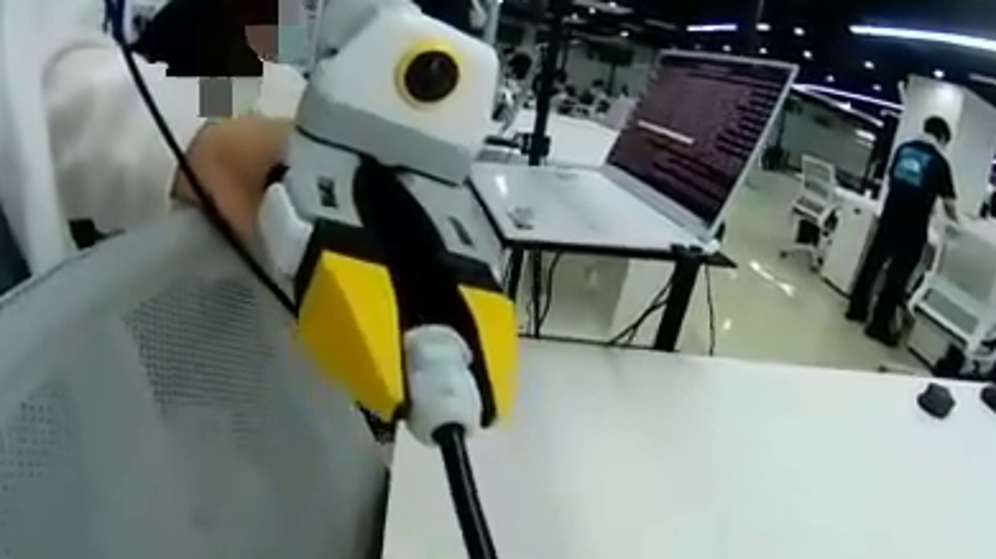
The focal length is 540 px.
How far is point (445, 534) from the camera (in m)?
0.365
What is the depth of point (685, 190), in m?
0.641
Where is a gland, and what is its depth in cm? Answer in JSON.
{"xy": [437, 389], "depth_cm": 13.4}
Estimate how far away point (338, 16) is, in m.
0.193
